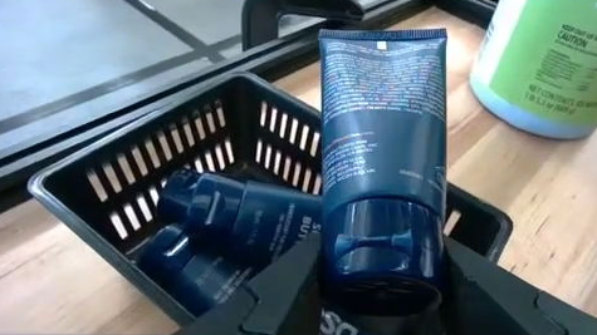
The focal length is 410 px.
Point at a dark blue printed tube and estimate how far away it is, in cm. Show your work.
Position in the image: (383, 67)
Edges: (382, 32), (385, 314)
Span in the image = √((385 - 382)² + (314 - 32)²) = 282 px
True span ≈ 7.2 cm
Distance = focal length × true span / span in the image = 410 × 7.2 / 282 = 10.5 cm
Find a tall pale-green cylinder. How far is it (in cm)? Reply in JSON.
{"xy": [587, 14], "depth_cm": 23.4}
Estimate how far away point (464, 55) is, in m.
0.365
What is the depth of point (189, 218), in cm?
15.9
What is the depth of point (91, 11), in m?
2.020
